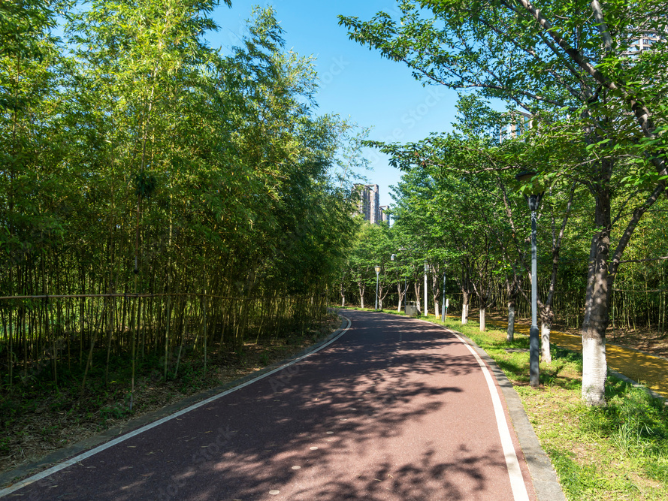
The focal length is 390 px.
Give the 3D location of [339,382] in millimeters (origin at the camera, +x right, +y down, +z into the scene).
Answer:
(103, 2450, 7188)

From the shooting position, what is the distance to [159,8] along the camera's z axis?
611 centimetres

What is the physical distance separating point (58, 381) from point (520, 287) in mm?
10912

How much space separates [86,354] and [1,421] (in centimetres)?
216

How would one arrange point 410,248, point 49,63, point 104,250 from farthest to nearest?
point 410,248
point 104,250
point 49,63

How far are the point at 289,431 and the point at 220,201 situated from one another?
3636 mm

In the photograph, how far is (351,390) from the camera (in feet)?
21.6

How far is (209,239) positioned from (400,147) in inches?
157

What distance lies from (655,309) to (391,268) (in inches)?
762

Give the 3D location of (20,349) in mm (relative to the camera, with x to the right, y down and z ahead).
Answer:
(-4854, 1540, 6215)

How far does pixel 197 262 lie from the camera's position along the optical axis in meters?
7.99

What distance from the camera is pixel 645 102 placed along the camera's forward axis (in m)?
3.92

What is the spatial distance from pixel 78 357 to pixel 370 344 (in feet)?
26.5

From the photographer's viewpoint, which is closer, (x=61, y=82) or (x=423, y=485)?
(x=423, y=485)

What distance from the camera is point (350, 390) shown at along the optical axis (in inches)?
261

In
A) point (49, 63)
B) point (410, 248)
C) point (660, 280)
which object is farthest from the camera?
point (410, 248)

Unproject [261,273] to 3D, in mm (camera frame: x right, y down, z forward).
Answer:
(-1832, 590, 9883)

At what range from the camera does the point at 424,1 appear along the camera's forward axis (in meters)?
6.06

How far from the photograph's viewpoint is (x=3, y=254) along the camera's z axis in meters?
5.28

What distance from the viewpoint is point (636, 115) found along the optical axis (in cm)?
405

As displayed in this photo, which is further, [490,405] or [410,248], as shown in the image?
[410,248]

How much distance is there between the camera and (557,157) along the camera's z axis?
486 centimetres

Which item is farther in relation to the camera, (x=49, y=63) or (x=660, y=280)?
(x=660, y=280)
